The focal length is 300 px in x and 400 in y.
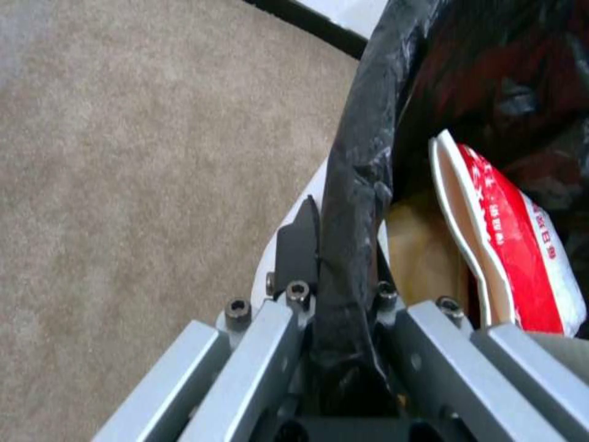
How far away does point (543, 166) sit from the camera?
0.174 metres

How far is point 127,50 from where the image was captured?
60.6cm

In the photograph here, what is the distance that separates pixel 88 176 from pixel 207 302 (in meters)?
0.249

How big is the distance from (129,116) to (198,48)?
0.217 metres

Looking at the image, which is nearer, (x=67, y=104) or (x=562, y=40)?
(x=562, y=40)

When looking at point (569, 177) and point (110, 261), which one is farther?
point (110, 261)

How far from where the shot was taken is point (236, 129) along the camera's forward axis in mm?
633

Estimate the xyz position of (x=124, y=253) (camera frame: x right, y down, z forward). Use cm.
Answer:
(-26.2, 3.8, 46.1)

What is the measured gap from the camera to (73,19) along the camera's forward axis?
582mm

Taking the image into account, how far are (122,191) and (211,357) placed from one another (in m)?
0.495

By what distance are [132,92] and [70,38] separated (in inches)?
5.34

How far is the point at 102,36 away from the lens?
0.594 m

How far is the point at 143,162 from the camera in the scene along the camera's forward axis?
1.738ft

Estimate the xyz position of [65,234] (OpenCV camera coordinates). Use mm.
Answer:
(-339, 15, 441)

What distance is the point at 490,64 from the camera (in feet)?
0.509

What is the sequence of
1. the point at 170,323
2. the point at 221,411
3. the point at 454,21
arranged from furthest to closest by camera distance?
the point at 170,323
the point at 454,21
the point at 221,411

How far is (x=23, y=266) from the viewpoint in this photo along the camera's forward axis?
0.407 m

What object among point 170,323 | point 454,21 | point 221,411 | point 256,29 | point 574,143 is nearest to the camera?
point 221,411

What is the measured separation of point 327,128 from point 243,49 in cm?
25.5

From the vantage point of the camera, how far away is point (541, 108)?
0.165 metres

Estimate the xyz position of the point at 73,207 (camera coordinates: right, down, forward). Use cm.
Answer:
(-34.0, -1.5, 45.9)

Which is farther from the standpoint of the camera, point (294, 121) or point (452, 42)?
point (294, 121)

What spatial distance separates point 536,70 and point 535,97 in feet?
0.040
